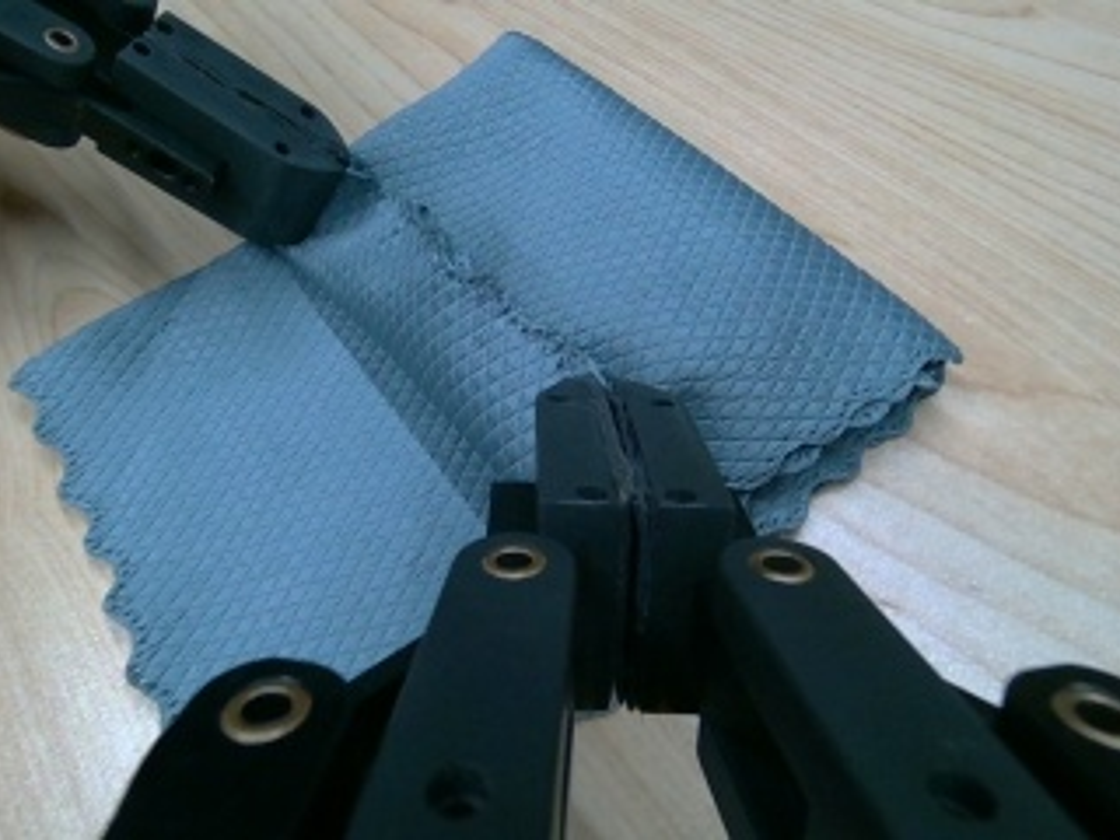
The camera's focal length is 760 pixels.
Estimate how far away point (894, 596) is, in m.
0.115
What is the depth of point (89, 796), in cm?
11.1
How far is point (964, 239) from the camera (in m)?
0.151
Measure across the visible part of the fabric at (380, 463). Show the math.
Real size ≈ 11.9 cm
Endpoints: (134, 632), (765, 202)
Size in pixels = sqrt((765 - 134)^2 + (632 - 202)^2) = 764 px
